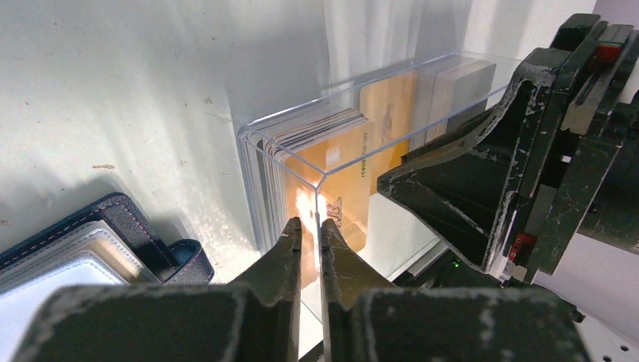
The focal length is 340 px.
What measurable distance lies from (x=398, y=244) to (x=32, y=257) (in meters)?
0.287

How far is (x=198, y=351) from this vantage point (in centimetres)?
3.0

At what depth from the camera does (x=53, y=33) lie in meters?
0.106

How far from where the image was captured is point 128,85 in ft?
0.413

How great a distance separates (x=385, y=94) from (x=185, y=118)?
0.127m

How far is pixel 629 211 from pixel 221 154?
0.164 meters

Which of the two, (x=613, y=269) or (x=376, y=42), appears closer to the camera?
(x=376, y=42)

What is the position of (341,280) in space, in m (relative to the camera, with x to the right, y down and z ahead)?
(0.005, 0.024, 0.081)

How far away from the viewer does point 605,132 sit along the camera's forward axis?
10.5 centimetres

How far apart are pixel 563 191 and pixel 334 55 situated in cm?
12.4

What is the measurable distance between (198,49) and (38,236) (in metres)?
0.092

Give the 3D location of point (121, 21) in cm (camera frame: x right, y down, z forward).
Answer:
(-6.8, -5.5, 11.6)

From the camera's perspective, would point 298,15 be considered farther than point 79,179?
Yes

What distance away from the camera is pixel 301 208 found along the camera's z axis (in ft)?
0.512

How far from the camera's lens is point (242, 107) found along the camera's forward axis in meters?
0.161

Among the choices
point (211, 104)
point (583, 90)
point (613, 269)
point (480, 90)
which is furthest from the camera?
point (613, 269)

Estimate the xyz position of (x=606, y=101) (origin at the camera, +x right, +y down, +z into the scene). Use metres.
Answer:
(0.086, -0.024, 0.102)

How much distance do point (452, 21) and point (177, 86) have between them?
19.8cm

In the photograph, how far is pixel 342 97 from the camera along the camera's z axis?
199mm

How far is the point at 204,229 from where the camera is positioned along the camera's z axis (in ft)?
0.577

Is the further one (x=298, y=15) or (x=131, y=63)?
(x=298, y=15)

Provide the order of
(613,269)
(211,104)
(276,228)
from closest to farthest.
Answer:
(211,104)
(276,228)
(613,269)

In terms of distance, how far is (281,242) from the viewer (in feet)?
0.371
